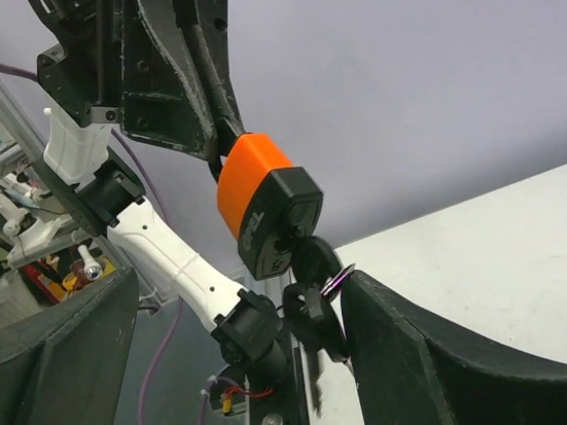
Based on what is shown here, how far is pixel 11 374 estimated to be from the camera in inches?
2.63

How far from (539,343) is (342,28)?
19.93 inches

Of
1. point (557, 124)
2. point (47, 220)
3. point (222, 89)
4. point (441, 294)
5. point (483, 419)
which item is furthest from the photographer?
point (47, 220)

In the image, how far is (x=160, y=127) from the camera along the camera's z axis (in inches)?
9.46

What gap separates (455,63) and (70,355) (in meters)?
0.761

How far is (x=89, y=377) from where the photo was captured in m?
0.100

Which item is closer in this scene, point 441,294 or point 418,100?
point 441,294

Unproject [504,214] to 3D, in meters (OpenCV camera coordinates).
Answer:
(0.353, 0.004, 0.743)

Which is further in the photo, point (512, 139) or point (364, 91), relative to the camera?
point (512, 139)

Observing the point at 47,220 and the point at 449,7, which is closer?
the point at 449,7

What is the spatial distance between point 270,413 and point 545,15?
0.709 metres

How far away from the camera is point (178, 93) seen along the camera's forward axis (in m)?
0.220

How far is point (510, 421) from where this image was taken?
5.8cm

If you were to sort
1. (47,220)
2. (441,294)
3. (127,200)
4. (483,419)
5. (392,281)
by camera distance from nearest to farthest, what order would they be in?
(483,419) → (127,200) → (441,294) → (392,281) → (47,220)

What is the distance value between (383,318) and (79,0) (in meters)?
0.296

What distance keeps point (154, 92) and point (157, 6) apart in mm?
42

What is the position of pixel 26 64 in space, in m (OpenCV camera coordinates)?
(-0.394, -0.227, 0.654)

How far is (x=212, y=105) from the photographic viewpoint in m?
0.209

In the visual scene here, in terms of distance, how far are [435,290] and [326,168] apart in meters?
0.278

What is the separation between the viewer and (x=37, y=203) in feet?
4.309

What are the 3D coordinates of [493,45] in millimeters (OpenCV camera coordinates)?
(323, -258, 721)

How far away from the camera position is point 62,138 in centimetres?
47.2

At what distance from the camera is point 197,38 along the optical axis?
226 mm
